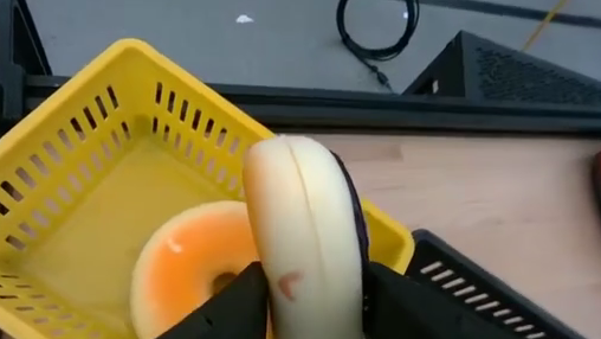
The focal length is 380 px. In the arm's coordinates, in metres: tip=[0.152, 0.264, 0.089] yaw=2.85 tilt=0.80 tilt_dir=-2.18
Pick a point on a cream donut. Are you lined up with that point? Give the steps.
Cream donut: at (304, 269)
Where the gripper would land if lowered straight down: (314, 275)
Offset right in the image ≈ -0.009 m
Offset up in the image ≈ -0.003 m
Image right, in the arm's axes = (cos(yaw), sin(yaw)) = (cos(2.85), sin(2.85)) = (-0.958, 0.287)
Image up, in the arm's axes = (-sin(yaw), cos(yaw)) = (-0.287, -0.958)
Move = offset right · image right + offset up · image up = -0.009 · (-0.958, 0.287) + (-0.003) · (-0.287, -0.958) = (0.009, 0.000) m
New position = tip + move = (0.152, 0.264) + (0.009, 0.000) = (0.161, 0.264) m
Distance to move = √(0.009² + 0.000²) = 0.009 m
Lined up (within 0.02 m)? 0.009 < 0.02, so yes
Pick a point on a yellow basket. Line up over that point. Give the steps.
Yellow basket: at (38, 228)
Where the gripper would land if lowered straight down: (314, 275)
Offset right in the image ≈ -0.098 m
Offset up in the image ≈ 0.034 m
Image right, in the arm's axes = (cos(yaw), sin(yaw)) = (cos(2.85), sin(2.85)) = (-0.958, 0.287)
Image up, in the arm's axes = (-sin(yaw), cos(yaw)) = (-0.287, -0.958)
Move = offset right · image right + offset up · image up = -0.098 · (-0.958, 0.287) + 0.034 · (-0.287, -0.958) = (0.084, -0.061) m
New position = tip + move = (0.152, 0.264) + (0.084, -0.061) = (0.236, 0.203) m
Distance to move = √(0.084² + (-0.061)²) = 0.104 m
Lined up to begin with (within 0.02 m)? 0.104 ≥ 0.02, so no
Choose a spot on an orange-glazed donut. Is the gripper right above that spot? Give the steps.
Orange-glazed donut: at (187, 281)
Where the gripper would land if lowered straight down: (314, 275)
Offset right in the image ≈ -0.030 m
Offset up in the image ≈ 0.011 m
Image right, in the arm's axes = (cos(yaw), sin(yaw)) = (cos(2.85), sin(2.85)) = (-0.958, 0.287)
Image up, in the arm's axes = (-sin(yaw), cos(yaw)) = (-0.287, -0.958)
Move = offset right · image right + offset up · image up = -0.030 · (-0.958, 0.287) + 0.011 · (-0.287, -0.958) = (0.026, -0.019) m
New position = tip + move = (0.152, 0.264) + (0.026, -0.019) = (0.178, 0.245) m
Distance to move = √(0.026² + (-0.019)²) = 0.032 m
Lined up (within 0.02 m)? 0.032 ≥ 0.02, so no
